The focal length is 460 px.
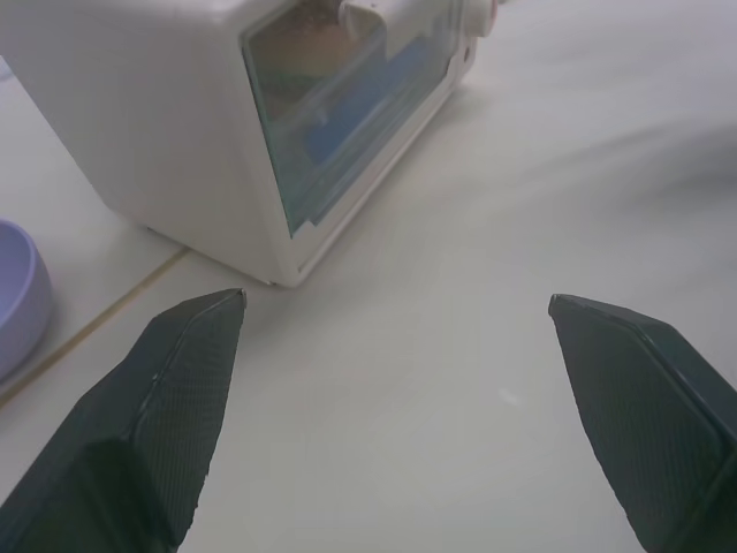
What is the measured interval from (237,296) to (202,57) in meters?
0.122

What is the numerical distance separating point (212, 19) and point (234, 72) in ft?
0.064

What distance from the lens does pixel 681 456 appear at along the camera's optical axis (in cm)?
6.2

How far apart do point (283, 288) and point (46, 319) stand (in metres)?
0.154

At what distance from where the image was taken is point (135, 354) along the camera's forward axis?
0.223ft

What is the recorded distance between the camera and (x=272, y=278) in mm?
288

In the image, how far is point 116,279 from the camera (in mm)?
328

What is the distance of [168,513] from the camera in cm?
6.4

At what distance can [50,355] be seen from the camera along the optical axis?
29.5 centimetres

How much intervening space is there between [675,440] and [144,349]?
0.258ft

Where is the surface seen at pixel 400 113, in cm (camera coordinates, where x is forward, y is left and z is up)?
(33.4, -2.3, 12.2)

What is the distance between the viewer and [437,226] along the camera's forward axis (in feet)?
1.099

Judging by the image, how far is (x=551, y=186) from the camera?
1.148 ft

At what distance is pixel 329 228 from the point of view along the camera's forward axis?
0.996 ft

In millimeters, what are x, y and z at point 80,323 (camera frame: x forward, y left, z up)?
(306, 197, -31)

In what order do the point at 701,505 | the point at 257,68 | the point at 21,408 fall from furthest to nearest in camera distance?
the point at 21,408 → the point at 257,68 → the point at 701,505

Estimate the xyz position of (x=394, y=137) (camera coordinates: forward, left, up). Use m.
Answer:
(0.340, -0.019, 0.106)

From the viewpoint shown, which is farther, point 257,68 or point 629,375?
point 257,68

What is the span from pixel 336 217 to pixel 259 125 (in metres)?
0.111

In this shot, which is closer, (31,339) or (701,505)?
(701,505)

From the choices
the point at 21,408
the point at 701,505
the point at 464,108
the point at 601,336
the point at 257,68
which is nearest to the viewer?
the point at 701,505

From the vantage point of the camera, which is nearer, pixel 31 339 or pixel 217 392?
pixel 217 392
